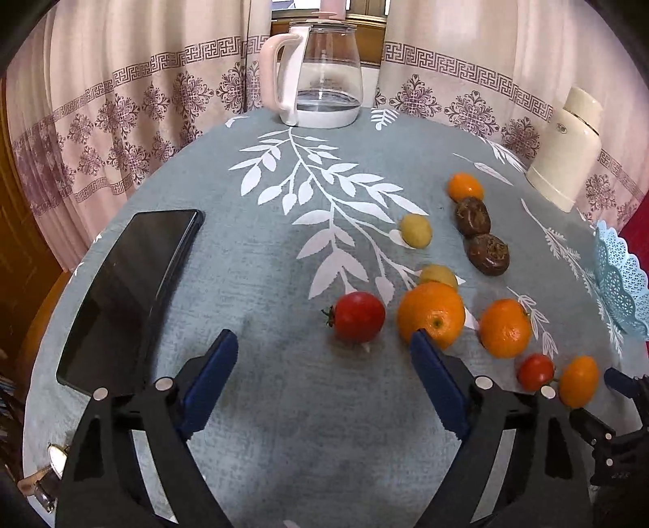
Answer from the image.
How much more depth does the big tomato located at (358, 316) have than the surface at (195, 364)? Roughly 4.6 cm farther from the camera.
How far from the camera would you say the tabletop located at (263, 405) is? Roughly 10.7 cm.
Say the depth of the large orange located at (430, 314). 11.9 cm, roughly.
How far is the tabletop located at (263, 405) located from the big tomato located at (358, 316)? About 6.7 cm, straight-line.
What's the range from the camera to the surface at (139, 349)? It's 10.8 cm away.
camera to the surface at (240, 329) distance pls Maybe 13.4 cm.
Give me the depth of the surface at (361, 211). Roughly 21.4 cm.
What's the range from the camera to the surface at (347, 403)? 11.2 cm.
